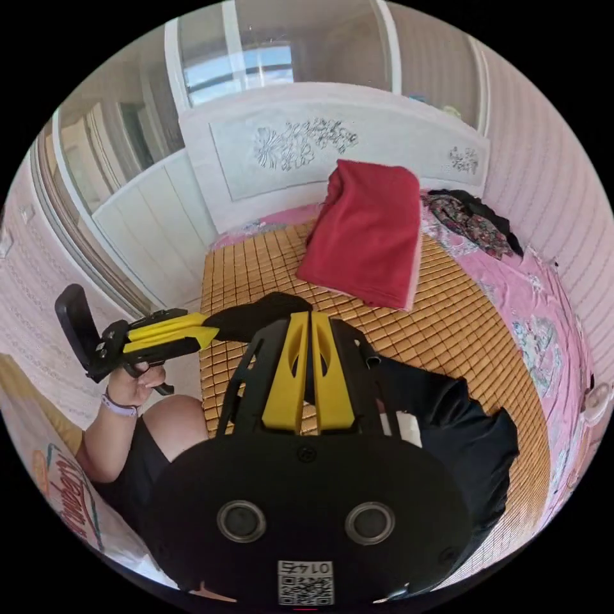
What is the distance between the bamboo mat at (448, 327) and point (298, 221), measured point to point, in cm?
Around 57.3 cm.

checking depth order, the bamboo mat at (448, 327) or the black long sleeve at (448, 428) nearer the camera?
The black long sleeve is closer to the camera.

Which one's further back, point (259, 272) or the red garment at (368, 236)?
Point (259, 272) is deeper.

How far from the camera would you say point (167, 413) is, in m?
Somewhere near 0.275 m.

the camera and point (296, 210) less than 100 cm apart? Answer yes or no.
Yes.

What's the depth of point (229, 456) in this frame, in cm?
Depth: 4.1 cm.

